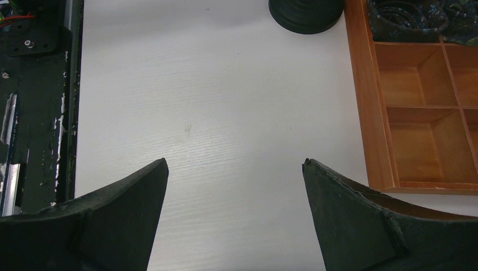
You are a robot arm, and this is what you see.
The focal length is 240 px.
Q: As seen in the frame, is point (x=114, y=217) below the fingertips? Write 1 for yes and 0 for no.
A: 1
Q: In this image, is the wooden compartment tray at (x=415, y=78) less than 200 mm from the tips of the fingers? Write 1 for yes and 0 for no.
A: 0
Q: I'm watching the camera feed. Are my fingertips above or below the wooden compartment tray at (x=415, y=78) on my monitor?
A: below
